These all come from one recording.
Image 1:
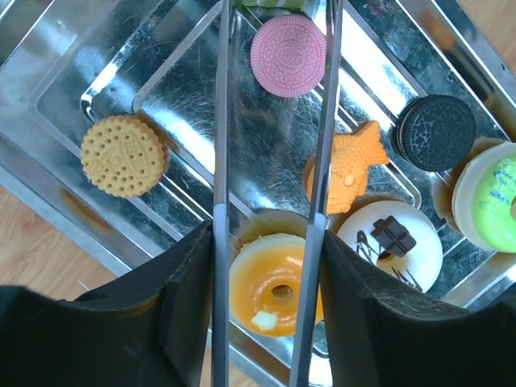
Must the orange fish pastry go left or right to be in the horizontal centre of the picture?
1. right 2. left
2
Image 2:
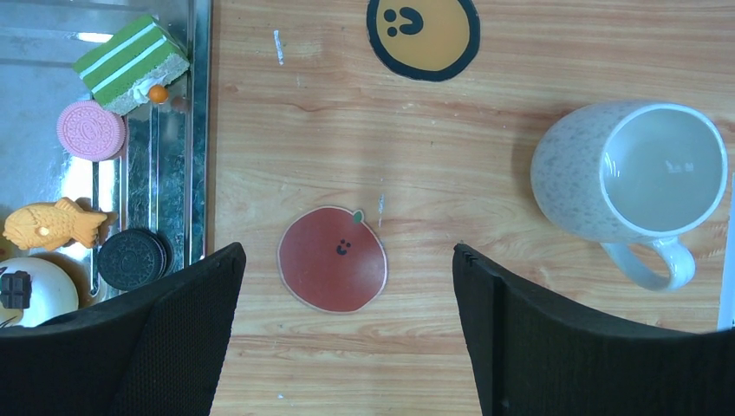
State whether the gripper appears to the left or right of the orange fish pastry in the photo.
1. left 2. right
2
